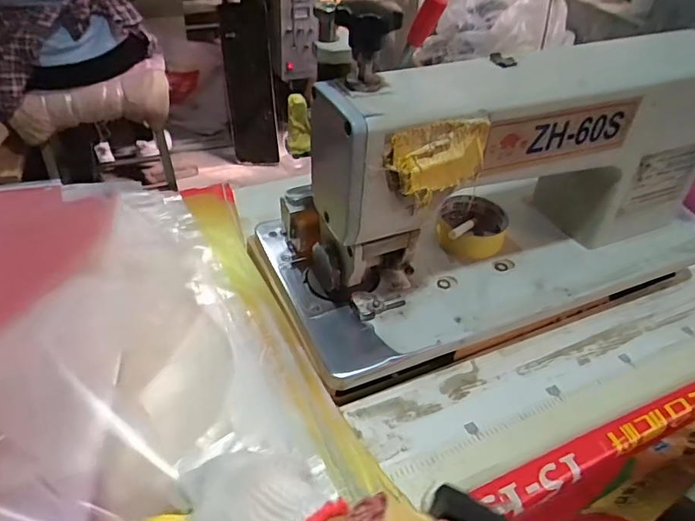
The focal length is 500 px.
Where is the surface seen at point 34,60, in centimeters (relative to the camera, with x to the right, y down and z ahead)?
(-80.1, -51.0, 131.1)

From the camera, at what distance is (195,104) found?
228.4 cm

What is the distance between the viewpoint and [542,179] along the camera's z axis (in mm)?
613

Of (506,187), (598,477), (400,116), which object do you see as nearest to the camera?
(400,116)

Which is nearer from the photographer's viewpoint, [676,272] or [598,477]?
[676,272]

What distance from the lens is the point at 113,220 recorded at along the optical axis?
20.01 inches

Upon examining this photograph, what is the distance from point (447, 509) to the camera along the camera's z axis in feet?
1.09

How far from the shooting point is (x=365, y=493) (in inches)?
15.29

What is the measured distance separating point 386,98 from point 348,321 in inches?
8.31

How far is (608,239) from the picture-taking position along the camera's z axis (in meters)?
0.60

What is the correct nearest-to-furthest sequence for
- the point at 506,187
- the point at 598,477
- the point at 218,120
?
the point at 506,187 → the point at 598,477 → the point at 218,120

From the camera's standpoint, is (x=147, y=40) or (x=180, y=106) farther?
(x=180, y=106)

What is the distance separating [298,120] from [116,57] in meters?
1.27

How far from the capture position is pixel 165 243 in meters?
0.52

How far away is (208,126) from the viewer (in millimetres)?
2351

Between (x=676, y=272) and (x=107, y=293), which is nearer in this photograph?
(x=107, y=293)

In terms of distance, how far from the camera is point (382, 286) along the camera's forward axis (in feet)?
1.74

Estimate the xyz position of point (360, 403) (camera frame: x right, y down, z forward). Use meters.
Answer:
(0.013, 0.137, 0.477)

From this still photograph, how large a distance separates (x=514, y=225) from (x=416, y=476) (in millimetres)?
379

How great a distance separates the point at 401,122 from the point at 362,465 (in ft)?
0.89

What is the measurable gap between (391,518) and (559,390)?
11.44 inches

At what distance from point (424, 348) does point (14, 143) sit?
1526mm

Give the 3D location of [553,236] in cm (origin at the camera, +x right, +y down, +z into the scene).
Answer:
(25.5, -2.9, 62.6)
